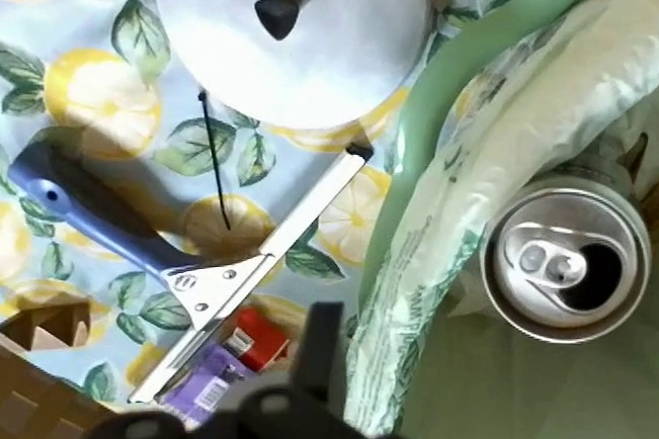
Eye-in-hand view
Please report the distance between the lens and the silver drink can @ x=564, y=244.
24.3 centimetres.

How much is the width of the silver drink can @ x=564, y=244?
5.7 centimetres.

